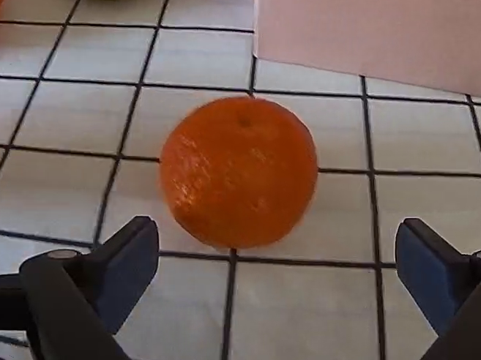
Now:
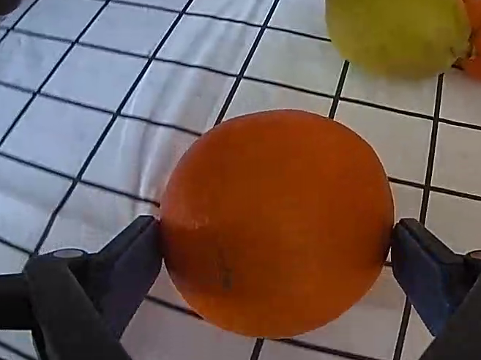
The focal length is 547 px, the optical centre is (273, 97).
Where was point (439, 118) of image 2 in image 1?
[161, 26]
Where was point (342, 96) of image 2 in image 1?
[72, 22]
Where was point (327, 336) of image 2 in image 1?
[31, 224]
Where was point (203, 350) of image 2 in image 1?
out of view
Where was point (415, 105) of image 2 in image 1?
[139, 18]
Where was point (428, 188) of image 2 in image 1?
[141, 85]
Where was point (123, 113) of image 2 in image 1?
out of view
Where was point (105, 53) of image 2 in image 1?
out of view
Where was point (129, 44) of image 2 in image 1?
out of view
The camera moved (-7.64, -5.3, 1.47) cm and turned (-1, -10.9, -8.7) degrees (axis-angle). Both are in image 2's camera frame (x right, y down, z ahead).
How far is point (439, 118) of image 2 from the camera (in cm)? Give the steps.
Match in image 1: (161, 26)
Lens distortion: too large to triangulate
Estimated depth ≈ 25.0 cm
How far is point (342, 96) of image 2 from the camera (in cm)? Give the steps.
Match in image 1: (72, 22)
Lens distortion: too large to triangulate
Estimated depth ≈ 26.0 cm
